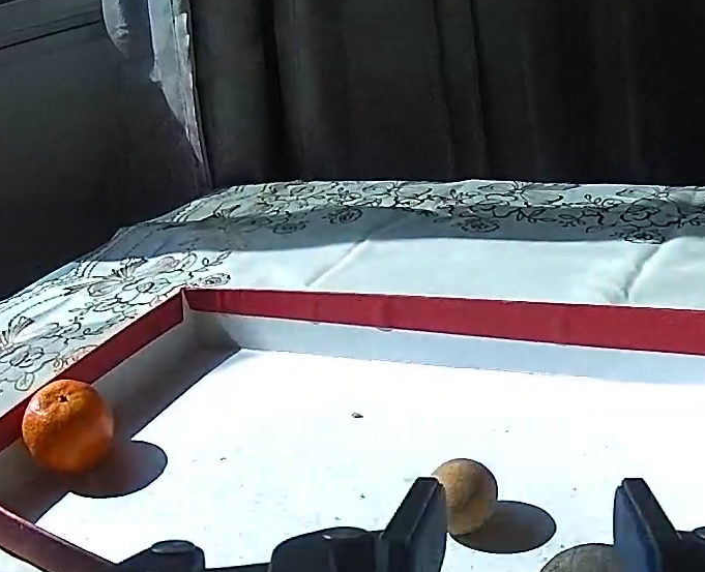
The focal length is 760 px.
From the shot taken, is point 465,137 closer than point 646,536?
No

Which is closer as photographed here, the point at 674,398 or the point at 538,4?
the point at 674,398

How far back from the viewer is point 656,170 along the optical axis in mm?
1198

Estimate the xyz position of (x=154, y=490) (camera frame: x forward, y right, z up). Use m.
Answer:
(0.318, -0.087, -0.085)

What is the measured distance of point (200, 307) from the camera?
1.430 feet

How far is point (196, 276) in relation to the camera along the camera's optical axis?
0.569 m

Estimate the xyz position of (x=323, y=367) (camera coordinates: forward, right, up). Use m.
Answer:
(0.384, -0.015, -0.040)

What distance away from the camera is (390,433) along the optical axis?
32.1cm

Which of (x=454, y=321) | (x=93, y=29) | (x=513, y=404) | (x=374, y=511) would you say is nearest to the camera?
(x=374, y=511)

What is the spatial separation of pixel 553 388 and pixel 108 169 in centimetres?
75.1

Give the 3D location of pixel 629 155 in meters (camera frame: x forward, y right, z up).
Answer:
(1.144, 0.427, 0.208)

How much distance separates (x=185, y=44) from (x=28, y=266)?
0.343 metres

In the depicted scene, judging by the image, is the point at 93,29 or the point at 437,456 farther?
the point at 93,29

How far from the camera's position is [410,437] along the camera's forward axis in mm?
315

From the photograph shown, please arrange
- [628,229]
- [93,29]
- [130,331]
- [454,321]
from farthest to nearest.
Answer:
[93,29], [628,229], [130,331], [454,321]

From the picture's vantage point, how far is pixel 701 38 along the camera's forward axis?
113.6 cm

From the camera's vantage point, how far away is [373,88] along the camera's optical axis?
869 millimetres

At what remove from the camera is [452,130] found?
94.1 centimetres

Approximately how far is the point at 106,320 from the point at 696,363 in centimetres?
38.8

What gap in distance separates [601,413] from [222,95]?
614mm

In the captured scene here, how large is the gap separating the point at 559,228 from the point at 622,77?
70.7cm

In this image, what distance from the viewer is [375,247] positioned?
0.534 m

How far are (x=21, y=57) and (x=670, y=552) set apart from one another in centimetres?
95.1
